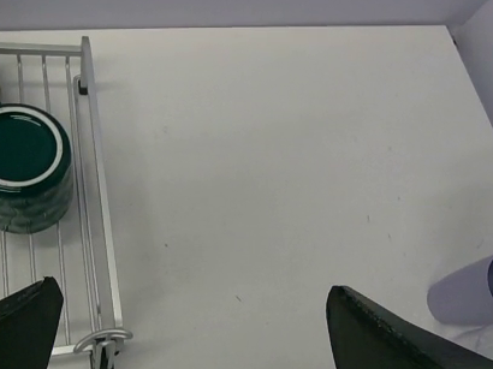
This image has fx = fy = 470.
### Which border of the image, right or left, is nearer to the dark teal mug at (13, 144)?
left

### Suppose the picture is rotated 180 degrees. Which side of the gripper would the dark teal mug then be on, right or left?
right

